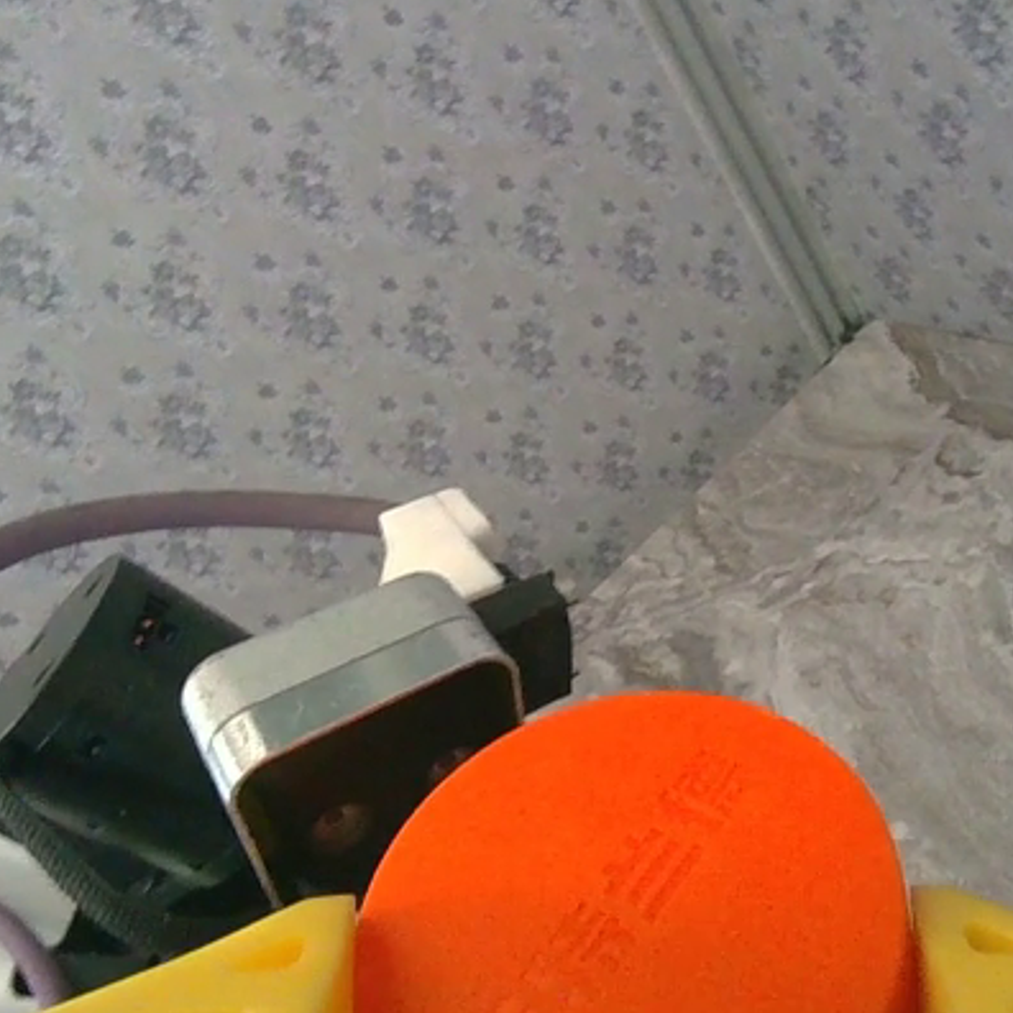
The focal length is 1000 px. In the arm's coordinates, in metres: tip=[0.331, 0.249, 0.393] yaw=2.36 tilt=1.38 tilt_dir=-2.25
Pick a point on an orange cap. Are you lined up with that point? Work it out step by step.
Orange cap: at (638, 950)
Where the gripper would land, going straight down: (633, 952)
Gap right in the image ≈ 0.006 m
Gap up in the image ≈ -0.008 m
Image right, in the arm's axes = (cos(yaw), sin(yaw)) = (cos(2.36), sin(2.36)) = (-0.710, 0.704)
Image up, in the arm's axes = (-sin(yaw), cos(yaw)) = (-0.704, -0.710)
Move = gap right × image right + gap up × image up = 0.006 × (-0.710, 0.704) + (-0.008) × (-0.704, -0.710) = (0.001, 0.010) m
New position = tip + move = (0.331, 0.249) + (0.001, 0.010) = (0.332, 0.259) m
Distance to move = √(0.001² + 0.010²) = 0.010 m
Lined up (within 0.02 m)? 0.010 < 0.02, so yes
